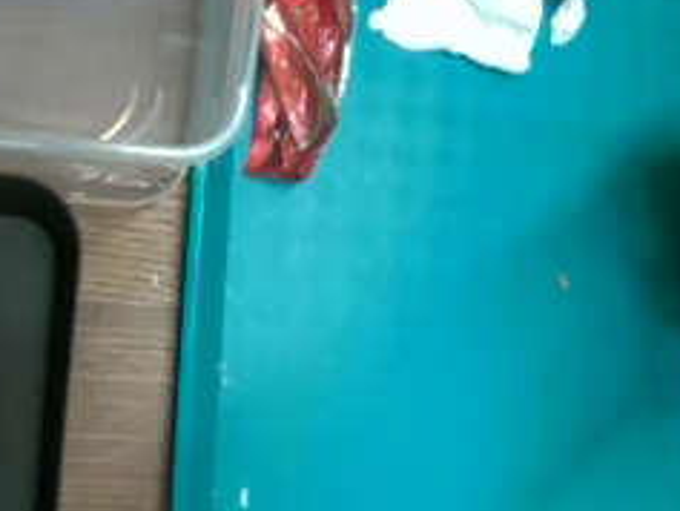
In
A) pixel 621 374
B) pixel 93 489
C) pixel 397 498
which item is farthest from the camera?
pixel 621 374

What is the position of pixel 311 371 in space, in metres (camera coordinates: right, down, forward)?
(-0.012, 0.047, 0.380)

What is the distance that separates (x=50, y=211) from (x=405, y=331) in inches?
5.95

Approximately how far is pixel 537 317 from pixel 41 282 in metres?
0.208

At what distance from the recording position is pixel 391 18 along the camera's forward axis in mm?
398

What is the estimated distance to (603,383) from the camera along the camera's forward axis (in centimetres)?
41.2

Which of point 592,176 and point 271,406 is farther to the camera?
point 592,176

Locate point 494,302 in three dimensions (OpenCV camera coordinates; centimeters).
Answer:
(6.7, 2.0, 40.4)

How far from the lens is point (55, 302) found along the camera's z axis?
1.176 ft

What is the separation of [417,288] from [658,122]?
5.64 inches

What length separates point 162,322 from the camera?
1.208 feet

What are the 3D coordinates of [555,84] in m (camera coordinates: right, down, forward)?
(0.097, -0.077, 0.421)

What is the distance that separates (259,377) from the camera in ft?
1.230

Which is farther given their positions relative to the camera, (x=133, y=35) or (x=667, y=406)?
(x=667, y=406)

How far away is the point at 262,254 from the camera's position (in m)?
0.380

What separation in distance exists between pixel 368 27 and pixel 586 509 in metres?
0.229

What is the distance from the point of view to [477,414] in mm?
397

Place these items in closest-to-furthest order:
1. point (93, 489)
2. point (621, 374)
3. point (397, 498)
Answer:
1. point (93, 489)
2. point (397, 498)
3. point (621, 374)

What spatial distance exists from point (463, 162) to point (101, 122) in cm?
15.3

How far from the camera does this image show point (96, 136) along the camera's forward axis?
369 mm

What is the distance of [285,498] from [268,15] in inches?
7.48

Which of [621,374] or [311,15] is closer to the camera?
[311,15]

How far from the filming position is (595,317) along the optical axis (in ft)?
1.361
